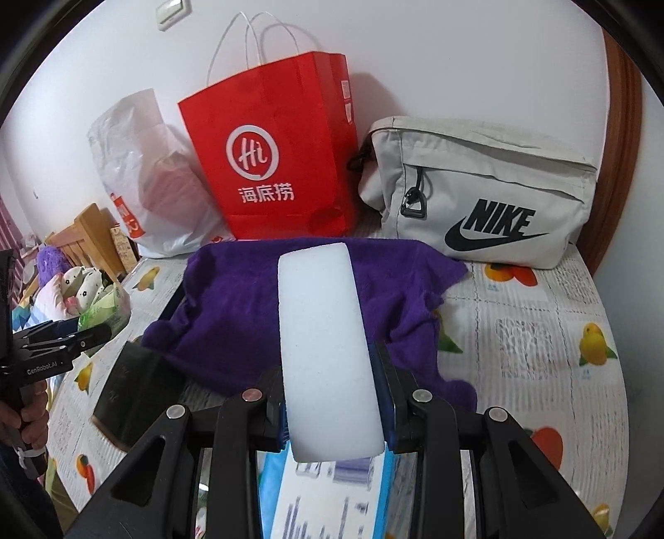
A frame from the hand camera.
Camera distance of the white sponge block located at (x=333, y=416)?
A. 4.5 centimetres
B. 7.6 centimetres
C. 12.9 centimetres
B
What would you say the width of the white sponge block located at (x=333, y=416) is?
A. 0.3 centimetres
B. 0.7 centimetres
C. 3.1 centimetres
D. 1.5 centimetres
C
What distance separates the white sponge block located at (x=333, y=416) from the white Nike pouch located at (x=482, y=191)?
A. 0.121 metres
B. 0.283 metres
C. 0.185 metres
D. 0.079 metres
B
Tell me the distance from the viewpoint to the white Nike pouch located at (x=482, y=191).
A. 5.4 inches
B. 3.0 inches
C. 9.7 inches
C
